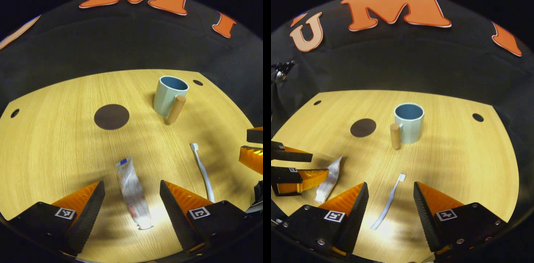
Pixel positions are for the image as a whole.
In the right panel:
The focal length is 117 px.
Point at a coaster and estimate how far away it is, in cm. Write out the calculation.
Location: (363, 127)
Edges: (350, 132), (376, 123)
Size in pixels = sqrt((376 - 350)^2 + (132 - 123)^2) = 28 px
Real size: about 9.1 cm
Distance = focal length * real size / size in pixels = 117 * 9.1 / 28 = 38.0 cm
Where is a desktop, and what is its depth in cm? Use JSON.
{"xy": [465, 157], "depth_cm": 26.7}
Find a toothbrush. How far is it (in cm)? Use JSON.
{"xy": [389, 201], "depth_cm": 21.4}
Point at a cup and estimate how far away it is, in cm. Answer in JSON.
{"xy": [409, 122], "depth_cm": 25.0}
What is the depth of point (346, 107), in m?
0.481
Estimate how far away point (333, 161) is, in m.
0.296
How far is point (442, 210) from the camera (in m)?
0.072
